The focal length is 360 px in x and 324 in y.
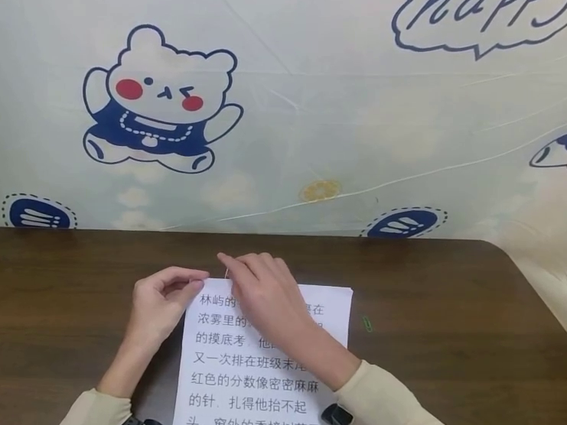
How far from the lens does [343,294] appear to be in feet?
1.563

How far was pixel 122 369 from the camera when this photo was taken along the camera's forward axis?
1.111 ft

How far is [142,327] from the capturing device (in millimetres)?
369

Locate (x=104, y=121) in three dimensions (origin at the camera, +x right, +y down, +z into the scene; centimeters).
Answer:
(-21.9, -12.5, 41.8)

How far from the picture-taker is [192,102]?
1.358 ft

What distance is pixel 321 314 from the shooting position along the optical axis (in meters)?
0.472

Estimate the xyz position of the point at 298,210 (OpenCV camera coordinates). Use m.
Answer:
(0.023, -0.003, 0.618)

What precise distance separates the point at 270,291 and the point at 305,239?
295 millimetres

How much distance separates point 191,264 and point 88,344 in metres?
0.197

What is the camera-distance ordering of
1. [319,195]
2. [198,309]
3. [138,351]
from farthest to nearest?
[319,195] > [198,309] > [138,351]

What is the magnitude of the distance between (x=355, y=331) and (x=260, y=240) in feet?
0.776

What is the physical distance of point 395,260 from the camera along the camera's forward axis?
27.52 inches

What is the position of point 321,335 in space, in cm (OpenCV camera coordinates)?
(4.3, 15.4, 41.2)

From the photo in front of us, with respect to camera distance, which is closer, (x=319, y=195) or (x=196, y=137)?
(x=196, y=137)

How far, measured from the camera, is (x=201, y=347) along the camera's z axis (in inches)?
17.27

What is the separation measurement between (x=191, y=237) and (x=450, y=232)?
48.7 centimetres

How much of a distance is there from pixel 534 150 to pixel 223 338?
533 mm

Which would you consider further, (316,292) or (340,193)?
(340,193)

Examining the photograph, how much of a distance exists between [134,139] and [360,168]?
1.044 ft

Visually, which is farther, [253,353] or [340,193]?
[340,193]

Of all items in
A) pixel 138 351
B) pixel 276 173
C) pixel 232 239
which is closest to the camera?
pixel 138 351

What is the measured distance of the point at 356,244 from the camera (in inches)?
28.17

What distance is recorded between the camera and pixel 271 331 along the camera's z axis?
40.0 centimetres
